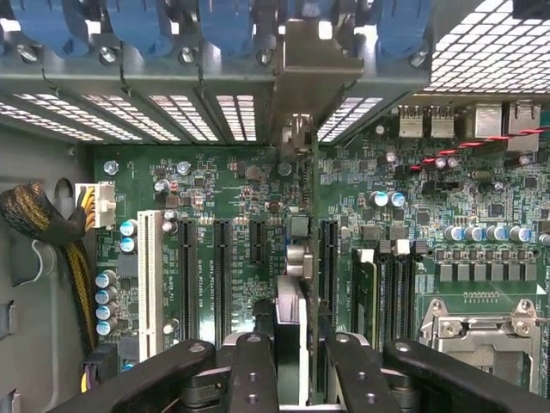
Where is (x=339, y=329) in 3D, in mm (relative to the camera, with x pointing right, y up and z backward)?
(39, -70, -200)

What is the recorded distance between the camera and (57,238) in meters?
0.14

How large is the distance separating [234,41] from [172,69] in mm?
19

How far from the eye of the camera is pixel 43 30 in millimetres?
76

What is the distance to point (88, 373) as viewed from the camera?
17.3 cm

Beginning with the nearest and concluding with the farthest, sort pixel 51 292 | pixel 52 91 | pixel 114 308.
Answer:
1. pixel 52 91
2. pixel 51 292
3. pixel 114 308

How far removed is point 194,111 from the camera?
122mm

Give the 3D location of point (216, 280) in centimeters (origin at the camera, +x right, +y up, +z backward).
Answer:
(-3.4, -4.1, -19.8)

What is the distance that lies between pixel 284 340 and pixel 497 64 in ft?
0.43

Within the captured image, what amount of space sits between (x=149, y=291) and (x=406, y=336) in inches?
5.95

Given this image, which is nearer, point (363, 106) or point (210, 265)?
point (363, 106)

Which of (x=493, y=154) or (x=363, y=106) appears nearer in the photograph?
(x=363, y=106)

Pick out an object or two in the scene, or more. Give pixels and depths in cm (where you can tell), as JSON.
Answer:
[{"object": "gpu", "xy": [293, 259]}, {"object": "green motherboard", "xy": [223, 181], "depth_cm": 19.7}]

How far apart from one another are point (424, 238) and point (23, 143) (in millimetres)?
213

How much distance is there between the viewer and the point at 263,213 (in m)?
0.20

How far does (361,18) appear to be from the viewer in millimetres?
85

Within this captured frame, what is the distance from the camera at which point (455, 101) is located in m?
0.17

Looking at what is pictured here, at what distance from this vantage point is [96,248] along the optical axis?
7.67 inches
